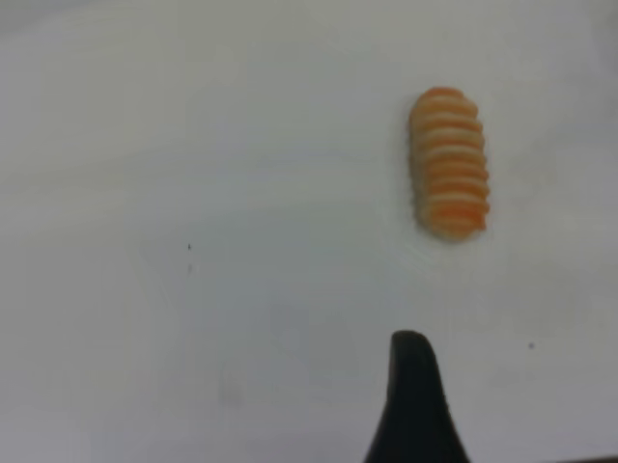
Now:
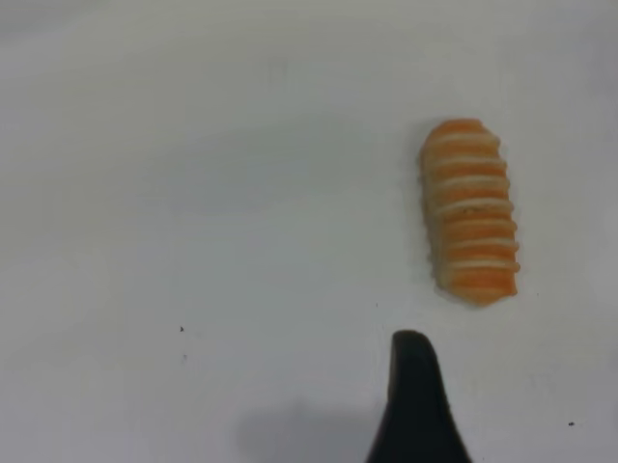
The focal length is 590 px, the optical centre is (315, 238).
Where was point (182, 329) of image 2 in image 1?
[189, 248]
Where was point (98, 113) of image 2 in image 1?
[132, 72]
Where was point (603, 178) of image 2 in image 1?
[566, 147]
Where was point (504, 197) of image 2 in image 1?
[479, 149]
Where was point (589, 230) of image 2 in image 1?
[553, 187]
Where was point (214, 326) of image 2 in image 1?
[219, 247]
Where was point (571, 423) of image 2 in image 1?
[530, 345]
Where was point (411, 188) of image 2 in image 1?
[400, 146]
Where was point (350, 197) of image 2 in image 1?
[346, 150]
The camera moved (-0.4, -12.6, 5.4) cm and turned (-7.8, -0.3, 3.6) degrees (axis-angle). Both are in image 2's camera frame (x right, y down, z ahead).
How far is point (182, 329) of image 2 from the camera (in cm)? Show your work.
Match in image 1: (189, 248)
Lens distortion: small
Corrected for the turn = (189, 248) rotated by (7.8, 0.3, -3.6) degrees = (190, 175)
Shift in y = 175 - 329 = -154 px
Pixels from centre = 175 - 238 = -63 px
Depth = (focal length * move down - pixels from centre * move ahead) / shift = (590 * (-12.6) - (-63) * 5.4) / (-154) = (-7434 - (-340.2)) / (-154) = -7093.8 / (-154) = 46.1 cm
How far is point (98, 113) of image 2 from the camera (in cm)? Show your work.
Match in image 1: (132, 72)
Lens distortion: small
Corrected for the turn = (132, 72) rotated by (7.8, 0.3, -3.6) degrees = (114, -6)
Shift in y = -6 - 113 = -119 px
Pixels from centre = -6 - 238 = -244 px
Depth = (focal length * move down - pixels from centre * move ahead) / shift = (590 * (-12.6) - (-244) * 5.4) / (-119) = (-7434 - (-1317.6)) / (-119) = -6116.4 / (-119) = 51.4 cm
